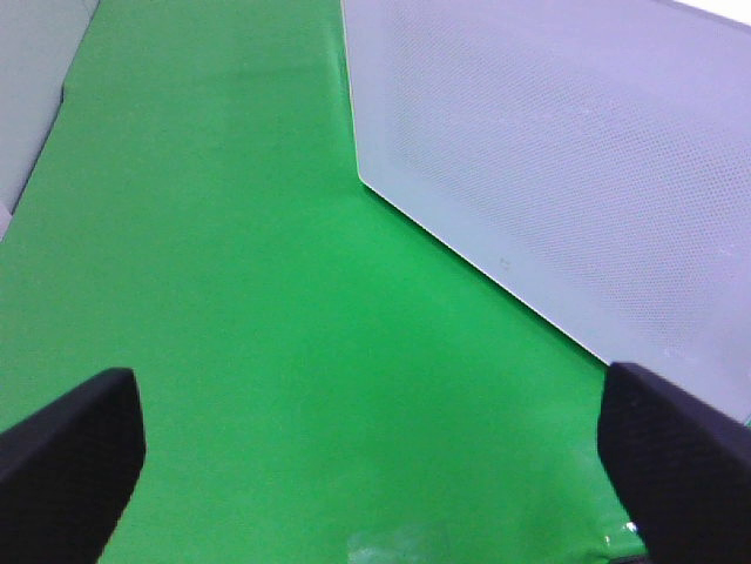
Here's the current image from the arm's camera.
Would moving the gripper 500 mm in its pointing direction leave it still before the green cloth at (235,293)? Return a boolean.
False
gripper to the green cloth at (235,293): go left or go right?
Left
